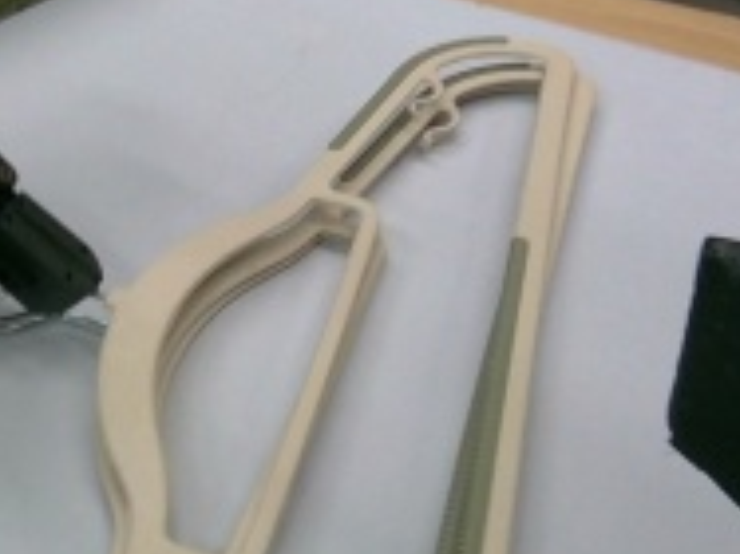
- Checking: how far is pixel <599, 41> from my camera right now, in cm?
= 44.5
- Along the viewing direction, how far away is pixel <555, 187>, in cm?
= 35.3
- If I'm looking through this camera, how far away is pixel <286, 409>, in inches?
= 10.8
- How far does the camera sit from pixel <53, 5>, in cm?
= 48.2
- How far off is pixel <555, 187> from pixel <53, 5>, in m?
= 0.316
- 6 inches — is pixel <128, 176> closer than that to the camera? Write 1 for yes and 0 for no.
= 0
